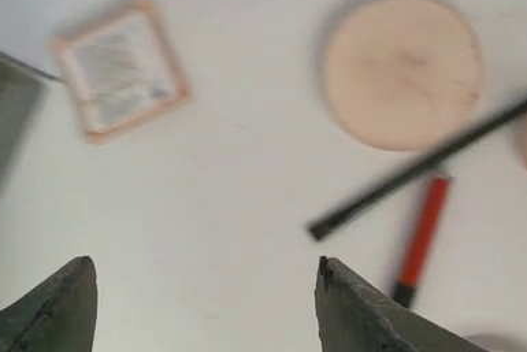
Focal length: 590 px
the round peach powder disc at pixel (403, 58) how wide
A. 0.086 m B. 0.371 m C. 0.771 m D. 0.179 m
A
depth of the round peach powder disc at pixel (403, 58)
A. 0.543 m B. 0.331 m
B
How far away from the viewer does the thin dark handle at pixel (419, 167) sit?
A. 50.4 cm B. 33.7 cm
B
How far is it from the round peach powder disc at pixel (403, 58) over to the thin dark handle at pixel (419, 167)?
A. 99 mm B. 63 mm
B
